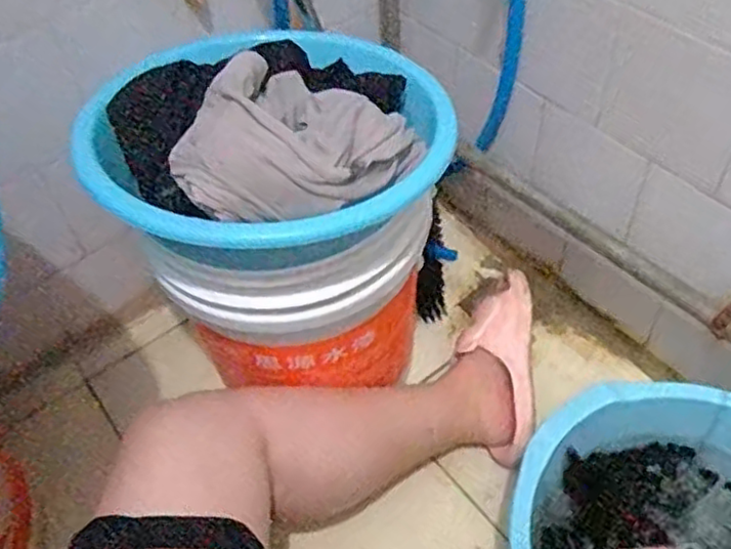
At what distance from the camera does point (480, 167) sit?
3.162 ft

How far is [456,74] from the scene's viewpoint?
2.970 feet

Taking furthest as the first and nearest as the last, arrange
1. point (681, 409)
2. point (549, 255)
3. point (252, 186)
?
point (549, 255) → point (681, 409) → point (252, 186)

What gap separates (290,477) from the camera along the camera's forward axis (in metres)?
0.691

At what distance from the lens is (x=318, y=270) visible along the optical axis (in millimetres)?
618

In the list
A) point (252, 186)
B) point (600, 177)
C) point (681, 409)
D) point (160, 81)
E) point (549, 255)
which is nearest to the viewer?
point (252, 186)

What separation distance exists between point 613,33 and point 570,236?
287 millimetres

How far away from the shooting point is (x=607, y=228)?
0.858 metres

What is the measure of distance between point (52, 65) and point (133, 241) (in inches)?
10.22

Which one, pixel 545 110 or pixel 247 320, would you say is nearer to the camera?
pixel 247 320

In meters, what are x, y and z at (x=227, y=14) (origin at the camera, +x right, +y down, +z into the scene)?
(-0.162, -0.306, 0.829)

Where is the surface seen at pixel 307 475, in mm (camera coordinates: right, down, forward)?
(-57, 200, 699)

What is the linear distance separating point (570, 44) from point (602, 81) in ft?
0.175

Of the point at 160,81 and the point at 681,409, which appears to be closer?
the point at 160,81

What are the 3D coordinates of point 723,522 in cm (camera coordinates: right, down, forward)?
(36.9, 25.6, 72.5)

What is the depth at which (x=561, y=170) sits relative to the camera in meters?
0.883

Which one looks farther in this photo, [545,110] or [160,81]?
[545,110]

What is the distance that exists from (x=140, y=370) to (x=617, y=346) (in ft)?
2.181

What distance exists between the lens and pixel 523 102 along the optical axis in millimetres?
870

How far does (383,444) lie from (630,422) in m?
0.268

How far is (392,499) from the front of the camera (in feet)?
2.956

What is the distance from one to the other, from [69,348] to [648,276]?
0.761 meters

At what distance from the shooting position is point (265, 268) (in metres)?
0.595
